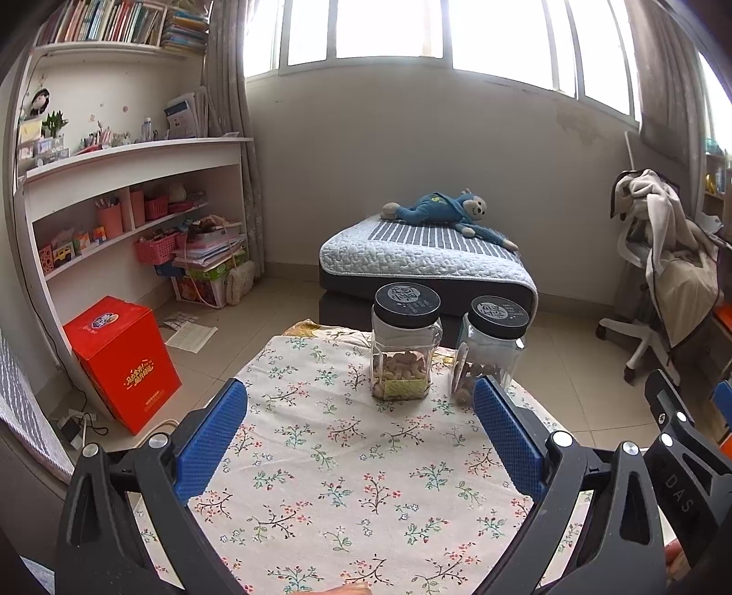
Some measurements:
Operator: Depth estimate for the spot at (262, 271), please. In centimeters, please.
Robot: 136.7cm
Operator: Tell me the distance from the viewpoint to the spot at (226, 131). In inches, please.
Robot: 39.8in
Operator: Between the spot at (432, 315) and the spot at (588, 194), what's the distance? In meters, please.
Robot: 1.208m
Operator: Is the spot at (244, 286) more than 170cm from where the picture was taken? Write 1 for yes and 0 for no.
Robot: 0
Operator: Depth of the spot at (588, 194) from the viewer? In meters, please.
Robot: 0.903m
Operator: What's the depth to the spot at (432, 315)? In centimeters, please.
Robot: 35.7cm
